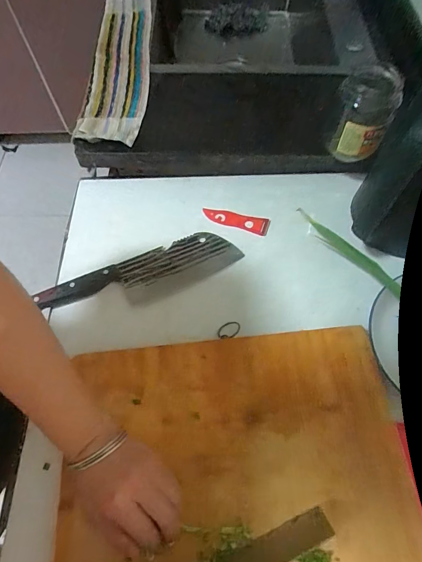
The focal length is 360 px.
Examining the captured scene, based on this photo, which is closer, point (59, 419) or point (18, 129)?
point (59, 419)

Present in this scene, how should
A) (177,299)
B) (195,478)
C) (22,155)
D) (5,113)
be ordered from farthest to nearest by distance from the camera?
(22,155) → (5,113) → (177,299) → (195,478)

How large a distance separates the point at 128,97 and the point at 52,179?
4.052ft

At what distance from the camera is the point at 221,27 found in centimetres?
103.4

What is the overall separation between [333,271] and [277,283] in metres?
0.080

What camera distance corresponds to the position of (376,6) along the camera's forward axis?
74.3 centimetres

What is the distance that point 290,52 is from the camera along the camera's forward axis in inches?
41.84

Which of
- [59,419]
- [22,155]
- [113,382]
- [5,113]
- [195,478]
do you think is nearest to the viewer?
[59,419]

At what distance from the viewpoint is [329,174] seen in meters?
0.597

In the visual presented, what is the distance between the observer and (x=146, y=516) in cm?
32.7

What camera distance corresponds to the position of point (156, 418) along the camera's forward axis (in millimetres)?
415

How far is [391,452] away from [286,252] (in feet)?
0.922

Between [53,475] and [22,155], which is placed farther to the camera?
[22,155]

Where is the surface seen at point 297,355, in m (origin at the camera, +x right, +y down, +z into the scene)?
(0.105, 0.091, 0.440)

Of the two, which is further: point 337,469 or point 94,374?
point 94,374

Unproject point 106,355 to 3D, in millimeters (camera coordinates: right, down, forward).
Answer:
(-130, 92, 448)

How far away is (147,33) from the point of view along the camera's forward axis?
69.9 cm

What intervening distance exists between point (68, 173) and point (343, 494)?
65.44 inches

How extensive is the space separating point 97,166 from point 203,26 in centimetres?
72.9

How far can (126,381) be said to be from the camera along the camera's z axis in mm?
434

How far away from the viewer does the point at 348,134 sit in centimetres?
49.1

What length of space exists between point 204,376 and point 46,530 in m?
0.236

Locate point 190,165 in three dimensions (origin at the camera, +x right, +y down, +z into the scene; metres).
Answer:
(-0.034, -0.186, 0.583)
